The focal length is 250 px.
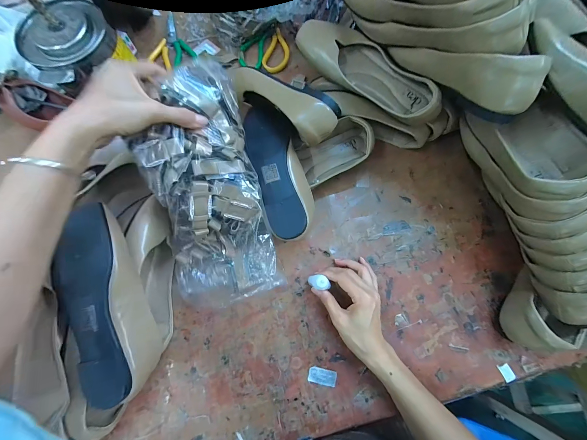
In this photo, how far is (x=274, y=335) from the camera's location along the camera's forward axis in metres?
0.381

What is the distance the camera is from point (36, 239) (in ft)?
0.661

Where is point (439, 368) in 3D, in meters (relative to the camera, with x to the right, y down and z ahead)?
(0.214, 0.217, 0.367)

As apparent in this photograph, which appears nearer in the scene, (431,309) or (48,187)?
(48,187)

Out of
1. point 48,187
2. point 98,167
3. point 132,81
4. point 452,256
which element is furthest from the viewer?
point 452,256

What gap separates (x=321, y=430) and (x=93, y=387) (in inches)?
11.41

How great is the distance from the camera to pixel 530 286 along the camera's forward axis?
1.151 ft

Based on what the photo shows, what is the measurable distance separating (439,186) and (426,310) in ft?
0.693

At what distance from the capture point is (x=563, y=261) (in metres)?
0.304

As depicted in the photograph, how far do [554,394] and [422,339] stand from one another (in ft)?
3.147

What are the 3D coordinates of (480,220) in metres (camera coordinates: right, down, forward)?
(0.315, 0.001, 0.423)

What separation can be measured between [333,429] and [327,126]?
424mm

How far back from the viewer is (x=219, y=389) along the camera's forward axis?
366 mm

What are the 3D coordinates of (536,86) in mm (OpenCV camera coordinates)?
(259, -143, 267)

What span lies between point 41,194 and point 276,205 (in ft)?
0.778

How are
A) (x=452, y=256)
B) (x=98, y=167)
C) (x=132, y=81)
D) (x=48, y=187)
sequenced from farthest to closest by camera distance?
(x=452, y=256), (x=98, y=167), (x=132, y=81), (x=48, y=187)

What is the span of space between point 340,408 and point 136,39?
764 millimetres

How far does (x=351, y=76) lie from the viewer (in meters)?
0.395

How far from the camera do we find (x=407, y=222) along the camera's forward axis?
16.59 inches

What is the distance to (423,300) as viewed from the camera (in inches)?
15.38

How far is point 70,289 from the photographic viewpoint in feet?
0.973

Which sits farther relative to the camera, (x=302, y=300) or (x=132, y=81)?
(x=302, y=300)

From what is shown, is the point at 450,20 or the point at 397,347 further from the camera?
the point at 397,347
